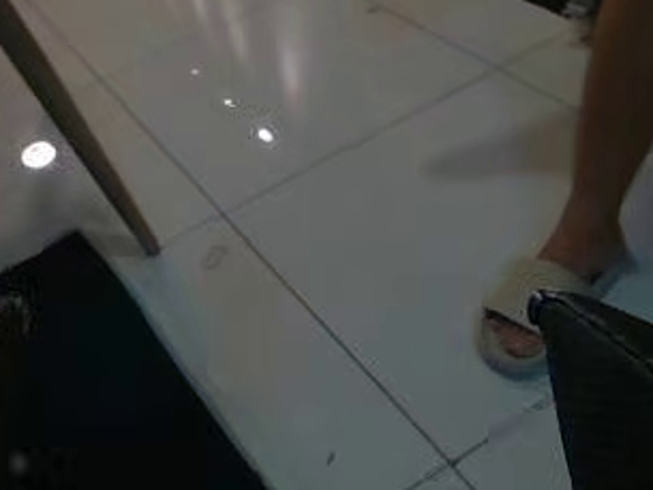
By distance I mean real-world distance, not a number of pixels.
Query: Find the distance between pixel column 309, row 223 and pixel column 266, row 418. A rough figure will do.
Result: about 34 cm
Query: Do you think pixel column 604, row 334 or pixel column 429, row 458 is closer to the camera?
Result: pixel column 604, row 334
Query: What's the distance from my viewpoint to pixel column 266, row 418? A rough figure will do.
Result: about 102 cm
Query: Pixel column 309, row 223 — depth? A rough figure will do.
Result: about 127 cm
